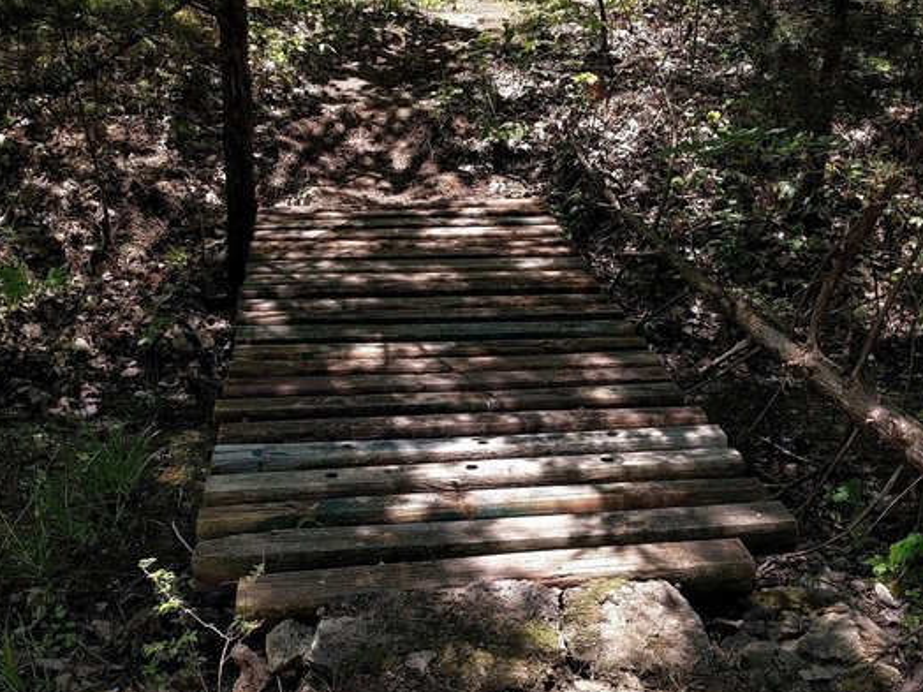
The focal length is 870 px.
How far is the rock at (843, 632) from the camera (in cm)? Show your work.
Edges: (799, 637), (890, 645)
Real size ≈ 37.8 cm
Size in the image = sqrt((890 - 799)^2 + (645 - 637)^2) = 91 px
Depth = focal length * real size / size in the image = 870 * 37.8 / 91 = 361.4 cm
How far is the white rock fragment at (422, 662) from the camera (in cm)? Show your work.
Edges: (406, 658), (435, 658)
Real size ≈ 11.0 cm
Size in the image = 435 - 406 = 29 px
Depth = focal length * real size / size in the image = 870 * 11.0 / 29 = 330.0 cm
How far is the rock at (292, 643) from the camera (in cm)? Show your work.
Edges: (285, 619), (285, 670)
Real size ≈ 20.1 cm
Size in the image = 670 - 619 = 51 px
Depth = focal length * real size / size in the image = 870 * 20.1 / 51 = 342.9 cm
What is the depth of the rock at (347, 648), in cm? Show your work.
Edges: (306, 654), (389, 653)
Real size ≈ 32.1 cm
Size in the image = sqrt((389 - 306)^2 + (654 - 653)^2) = 83 px
Depth = focal length * real size / size in the image = 870 * 32.1 / 83 = 336.5 cm
